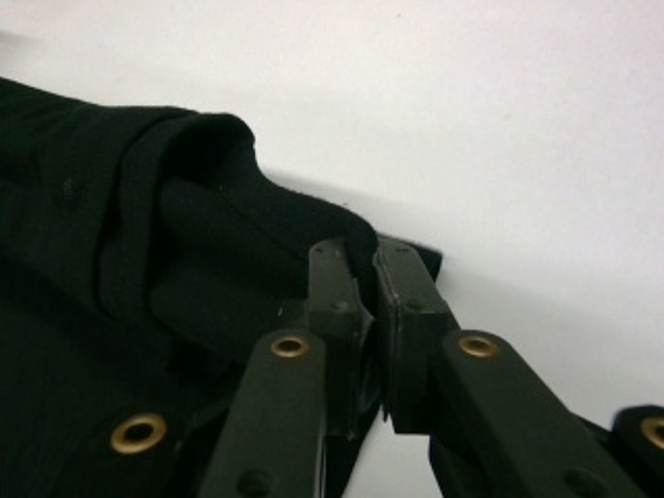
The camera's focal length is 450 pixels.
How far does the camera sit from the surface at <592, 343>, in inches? 7.2 in
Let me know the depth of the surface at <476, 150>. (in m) 0.241 m
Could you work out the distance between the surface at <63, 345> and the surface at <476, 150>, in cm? 23.0 cm
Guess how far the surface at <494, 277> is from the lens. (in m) 0.204 m
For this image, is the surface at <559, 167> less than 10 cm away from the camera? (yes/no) no
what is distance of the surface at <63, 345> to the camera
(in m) 0.214 m
